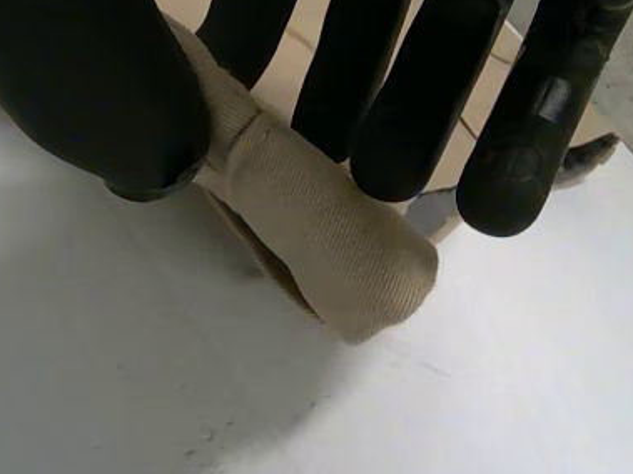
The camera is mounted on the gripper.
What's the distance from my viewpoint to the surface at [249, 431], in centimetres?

15.6 centimeters.

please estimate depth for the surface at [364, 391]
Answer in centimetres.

18.8 centimeters.

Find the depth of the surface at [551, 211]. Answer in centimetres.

36.3 centimeters.

